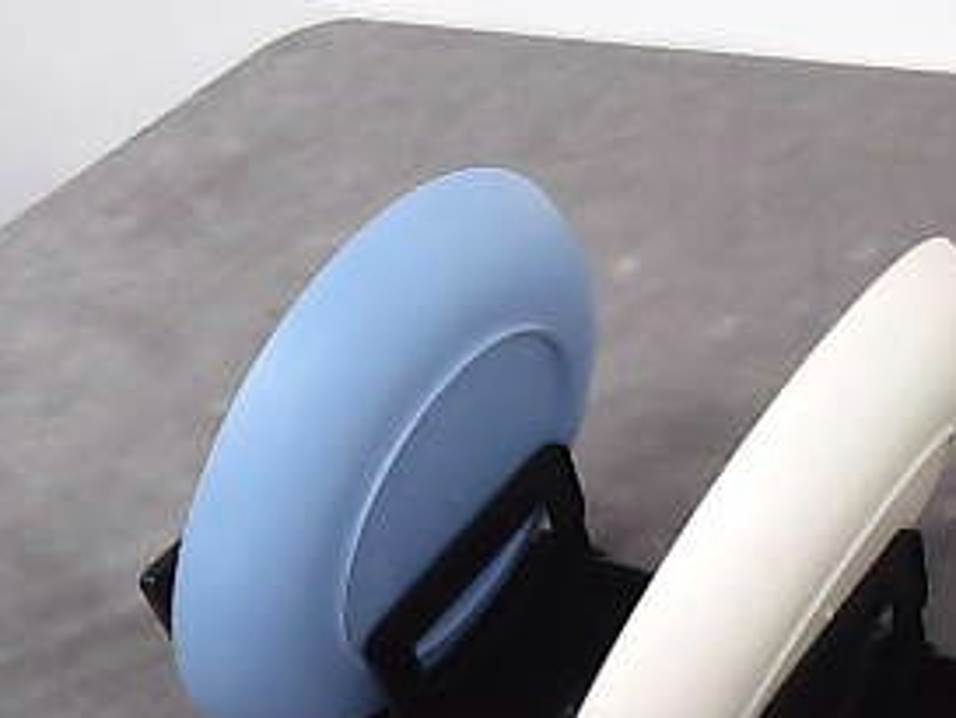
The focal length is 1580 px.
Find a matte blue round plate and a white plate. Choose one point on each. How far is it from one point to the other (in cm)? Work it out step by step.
Matte blue round plate: pixel (425, 366), depth ≈ 44.3 cm
White plate: pixel (838, 464), depth ≈ 32.3 cm
Difference across the image ≈ 10.5 cm
Depth difference = 44.3 − 32.3 = 12.0 cm
Distance = √(difference across the image² + depth difference²) = √(10.5² + 12.0²) = 15.9 cm
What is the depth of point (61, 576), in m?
0.69
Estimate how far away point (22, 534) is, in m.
0.71
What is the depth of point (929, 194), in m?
0.73
